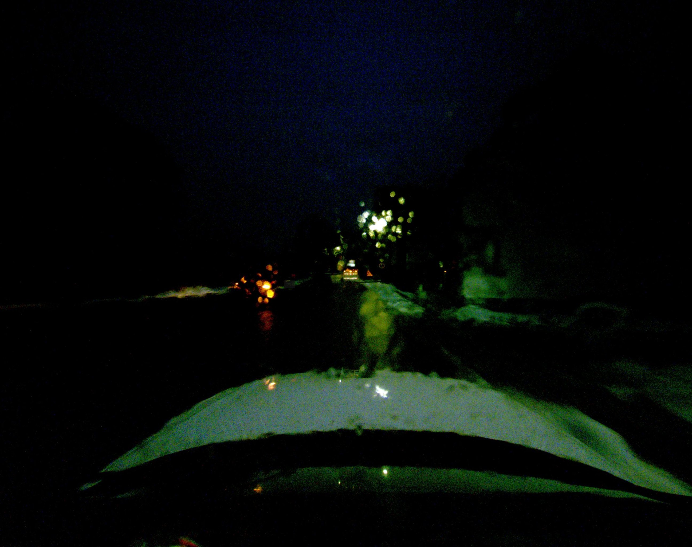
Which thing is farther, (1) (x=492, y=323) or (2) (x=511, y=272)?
(2) (x=511, y=272)

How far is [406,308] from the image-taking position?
9.81 meters

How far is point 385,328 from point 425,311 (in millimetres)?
3328

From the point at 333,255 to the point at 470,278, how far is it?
1158 inches

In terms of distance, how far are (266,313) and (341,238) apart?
2926cm

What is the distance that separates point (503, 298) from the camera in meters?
9.94

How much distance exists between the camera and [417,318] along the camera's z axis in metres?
8.33

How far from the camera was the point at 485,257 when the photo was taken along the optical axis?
10.1m

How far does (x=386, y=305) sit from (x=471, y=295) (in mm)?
3478

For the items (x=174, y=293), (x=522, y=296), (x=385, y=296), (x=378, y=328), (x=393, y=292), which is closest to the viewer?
(x=378, y=328)

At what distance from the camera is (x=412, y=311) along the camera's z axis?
962 cm

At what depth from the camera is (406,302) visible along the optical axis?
454 inches

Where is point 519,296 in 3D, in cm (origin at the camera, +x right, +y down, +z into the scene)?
(645, 93, 989)

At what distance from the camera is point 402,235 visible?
3352 cm

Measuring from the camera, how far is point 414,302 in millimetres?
11850

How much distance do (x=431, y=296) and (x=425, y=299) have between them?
179 centimetres

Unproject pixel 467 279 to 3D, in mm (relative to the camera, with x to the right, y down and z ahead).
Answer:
(4541, 294, 10128)

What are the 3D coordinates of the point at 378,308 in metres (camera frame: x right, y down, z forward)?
(1.14, 1.50, 10.73)

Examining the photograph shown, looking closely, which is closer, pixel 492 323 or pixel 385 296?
pixel 492 323

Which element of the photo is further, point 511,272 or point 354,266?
point 354,266

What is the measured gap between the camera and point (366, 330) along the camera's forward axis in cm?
702

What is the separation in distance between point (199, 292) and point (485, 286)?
22.3m

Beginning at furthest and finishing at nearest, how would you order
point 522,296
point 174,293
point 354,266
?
point 354,266
point 174,293
point 522,296
